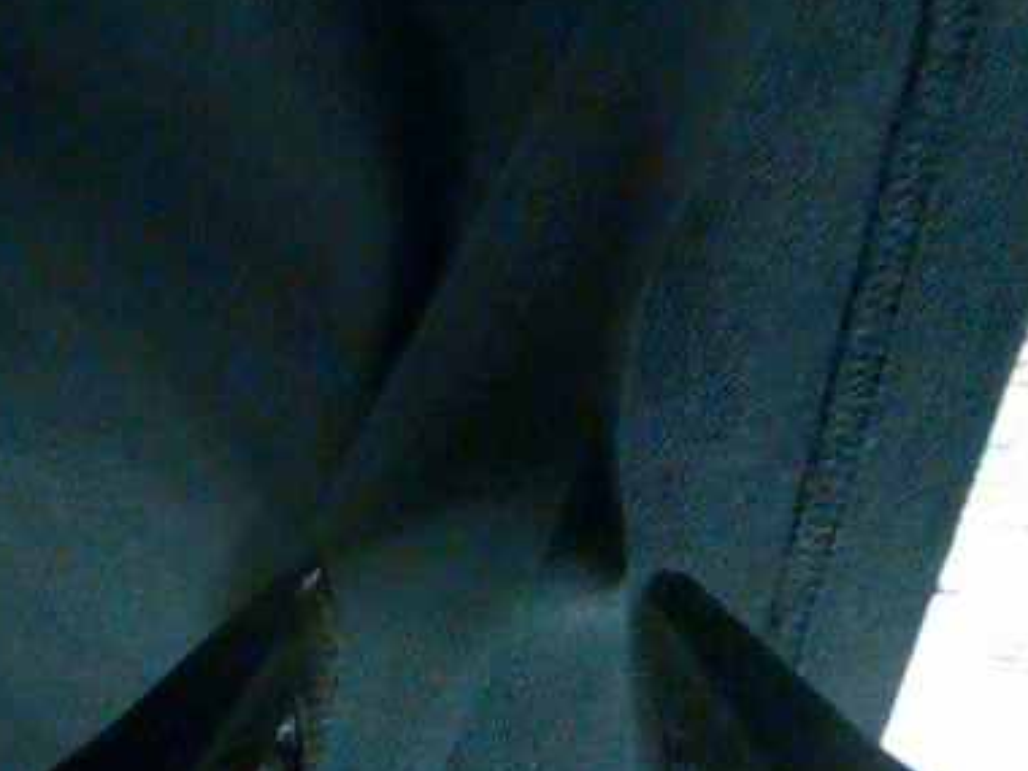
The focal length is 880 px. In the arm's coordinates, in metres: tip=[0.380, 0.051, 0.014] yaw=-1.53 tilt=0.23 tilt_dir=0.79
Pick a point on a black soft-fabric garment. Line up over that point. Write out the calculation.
Black soft-fabric garment: at (342, 217)
Going straight down, the gripper lands at: (506, 521)
Offset right in the picture ≈ -0.021 m
Offset up in the picture ≈ 0.040 m
Picture right, in the arm's axes = (cos(yaw), sin(yaw)) = (cos(-1.53), sin(-1.53)) = (0.041, -0.999)
Picture up, in the arm's axes = (-sin(yaw), cos(yaw)) = (0.999, 0.041)
Move = offset right * picture right + offset up * picture up = -0.021 * (0.041, -0.999) + 0.040 * (0.999, 0.041) = (0.039, 0.023) m
Goal = tip + move = (0.380, 0.051) + (0.039, 0.023) = (0.419, 0.074) m
Length of the move = sqrt(0.039^2 + 0.023^2) = 0.045 m
Lined up to begin with (within 0.02 m)? 0.045 >= 0.02, so no
